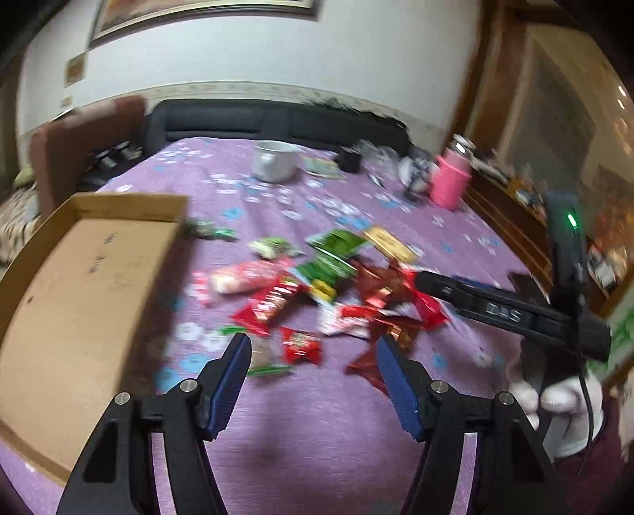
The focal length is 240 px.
[request] At what distance from the camera does pixel (470, 98) appear?
1: 1.07 m
2: 0.23 m
3: 0.64 m
4: 0.38 m
[reply] 1
[request] Check whether pixel (327, 461) lies at a greater depth than pixel (299, 162).
1: No
2: Yes
[reply] 1
[request] Pixel (231, 117) — depth?
1: 0.77 m
2: 1.19 m
[reply] 2
[request] What's the camera's distance to pixel (468, 365)?
1: 0.20 m
2: 0.10 m
[reply] 1
[request] Give the 3D distance separating pixel (327, 461) and pixel (231, 117).
1: 1.04 m
2: 1.59 m
3: 3.70 m
4: 2.43 m
[reply] 2
[request] What distance separates pixel (132, 393) from the camera?
1: 0.12 m
2: 0.35 m
3: 0.17 m
4: 0.24 m
[reply] 1
[request] How far off is pixel (501, 316) from whoever took this picture?
1: 0.11 m
2: 0.51 m
3: 0.31 m
4: 0.19 m
[reply] 1
[request] How much distance lies between pixel (468, 365) and pixel (132, 393), point to point?
1: 2.06 m
2: 1.08 m
3: 0.30 m
4: 0.56 m
[reply] 3
